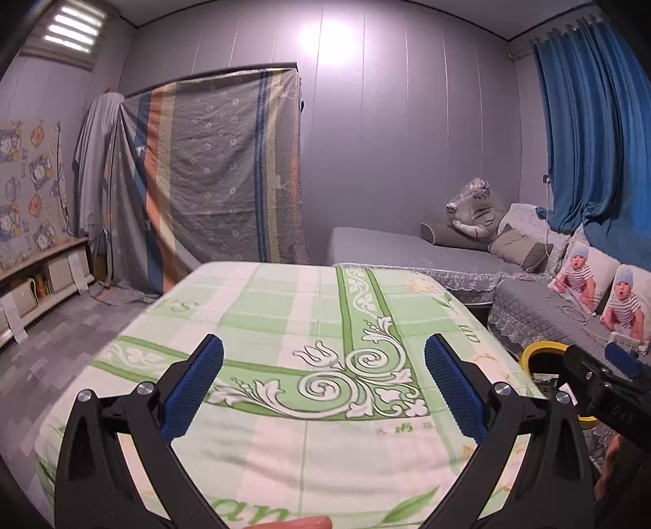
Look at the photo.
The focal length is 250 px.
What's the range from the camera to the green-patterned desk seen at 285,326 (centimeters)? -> 44 cm
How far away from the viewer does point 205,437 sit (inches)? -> 8 in
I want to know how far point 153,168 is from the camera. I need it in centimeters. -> 139 cm
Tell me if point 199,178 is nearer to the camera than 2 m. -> Yes
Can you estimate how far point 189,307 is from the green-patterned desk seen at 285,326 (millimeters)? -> 211 mm
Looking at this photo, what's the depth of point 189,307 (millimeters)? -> 456 mm
